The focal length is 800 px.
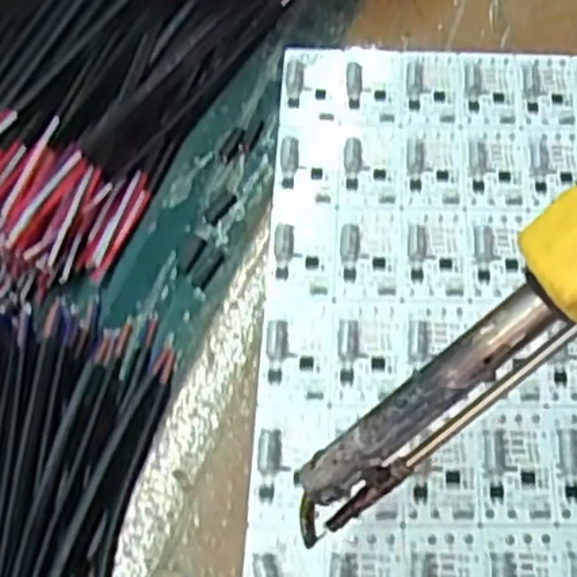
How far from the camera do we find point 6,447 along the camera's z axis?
28.4 centimetres

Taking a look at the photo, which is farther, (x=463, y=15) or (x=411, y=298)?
(x=463, y=15)

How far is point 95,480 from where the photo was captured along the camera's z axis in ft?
0.912

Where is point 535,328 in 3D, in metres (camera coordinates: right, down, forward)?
(0.062, 0.010, 0.195)

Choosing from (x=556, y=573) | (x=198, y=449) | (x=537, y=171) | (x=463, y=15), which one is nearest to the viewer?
(x=556, y=573)

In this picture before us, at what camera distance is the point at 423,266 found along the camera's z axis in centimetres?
30.2

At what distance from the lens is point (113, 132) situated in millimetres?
326

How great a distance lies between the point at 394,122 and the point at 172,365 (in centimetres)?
13.3

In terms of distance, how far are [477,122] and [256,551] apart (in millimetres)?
189

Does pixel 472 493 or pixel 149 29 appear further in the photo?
pixel 149 29

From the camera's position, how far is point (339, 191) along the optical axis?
319mm

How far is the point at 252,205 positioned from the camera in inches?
12.84

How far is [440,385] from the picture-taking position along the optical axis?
0.670 ft

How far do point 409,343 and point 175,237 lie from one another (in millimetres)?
103

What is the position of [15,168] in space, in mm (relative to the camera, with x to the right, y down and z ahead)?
(-101, -46, 318)

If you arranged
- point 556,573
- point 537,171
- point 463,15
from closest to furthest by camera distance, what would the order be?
point 556,573, point 537,171, point 463,15

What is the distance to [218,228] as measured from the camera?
323 millimetres

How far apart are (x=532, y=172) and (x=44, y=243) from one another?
0.190 metres

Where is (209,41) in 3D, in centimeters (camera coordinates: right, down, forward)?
(-3.4, -10.9, 35.4)

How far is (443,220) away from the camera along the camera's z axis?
12.20 inches

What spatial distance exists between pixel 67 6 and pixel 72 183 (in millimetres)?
81

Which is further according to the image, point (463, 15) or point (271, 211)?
point (463, 15)

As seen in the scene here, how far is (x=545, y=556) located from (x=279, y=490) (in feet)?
0.295
